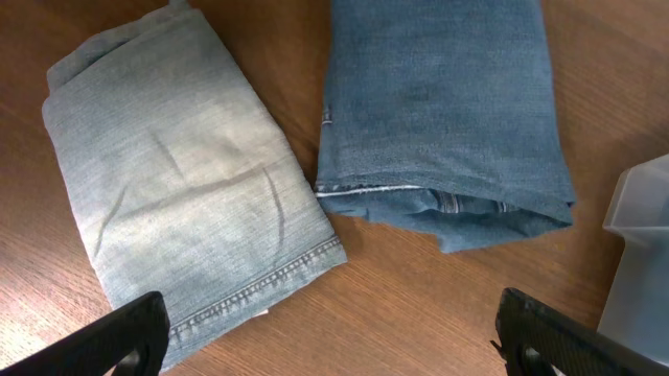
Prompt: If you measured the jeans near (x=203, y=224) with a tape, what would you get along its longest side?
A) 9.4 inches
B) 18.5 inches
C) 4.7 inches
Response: A

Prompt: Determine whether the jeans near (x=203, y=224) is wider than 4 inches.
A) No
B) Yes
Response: B

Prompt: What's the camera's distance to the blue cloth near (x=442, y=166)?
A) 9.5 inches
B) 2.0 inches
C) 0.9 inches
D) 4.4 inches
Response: A

